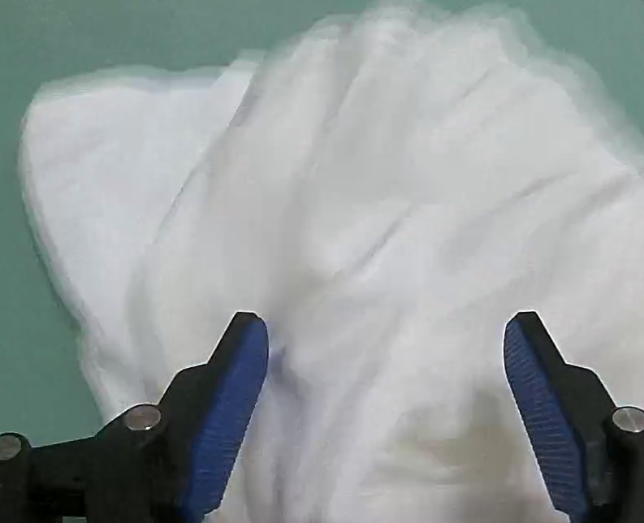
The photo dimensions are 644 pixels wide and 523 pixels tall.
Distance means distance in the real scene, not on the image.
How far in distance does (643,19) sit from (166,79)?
1.675 ft

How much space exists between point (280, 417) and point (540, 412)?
77 mm

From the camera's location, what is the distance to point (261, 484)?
13.5 cm

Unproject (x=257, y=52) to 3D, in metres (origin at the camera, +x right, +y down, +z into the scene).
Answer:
(-0.035, -0.106, 0.241)

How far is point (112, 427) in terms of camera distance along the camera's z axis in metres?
0.077

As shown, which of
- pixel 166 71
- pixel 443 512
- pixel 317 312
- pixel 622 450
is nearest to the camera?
pixel 622 450

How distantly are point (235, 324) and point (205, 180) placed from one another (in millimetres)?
75

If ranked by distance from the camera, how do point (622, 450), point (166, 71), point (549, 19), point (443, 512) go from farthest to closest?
1. point (549, 19)
2. point (166, 71)
3. point (443, 512)
4. point (622, 450)

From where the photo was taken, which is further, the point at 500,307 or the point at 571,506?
the point at 500,307

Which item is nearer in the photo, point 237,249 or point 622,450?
point 622,450

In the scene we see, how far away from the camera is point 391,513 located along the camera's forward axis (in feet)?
0.416

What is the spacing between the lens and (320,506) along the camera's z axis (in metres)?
0.127

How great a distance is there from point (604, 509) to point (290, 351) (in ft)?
0.331

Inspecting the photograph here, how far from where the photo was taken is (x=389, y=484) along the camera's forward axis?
13.1 centimetres

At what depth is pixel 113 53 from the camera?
0.218 meters

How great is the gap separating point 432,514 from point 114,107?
0.611ft

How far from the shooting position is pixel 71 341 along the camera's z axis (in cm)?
15.4

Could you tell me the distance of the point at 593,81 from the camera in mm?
310

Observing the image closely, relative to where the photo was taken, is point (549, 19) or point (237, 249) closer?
point (237, 249)

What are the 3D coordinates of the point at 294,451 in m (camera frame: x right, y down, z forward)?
(-0.009, 0.054, 0.135)

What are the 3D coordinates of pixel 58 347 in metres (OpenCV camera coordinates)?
(-0.089, 0.032, 0.152)

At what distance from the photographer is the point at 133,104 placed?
0.628 feet

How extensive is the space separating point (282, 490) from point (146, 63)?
195 mm
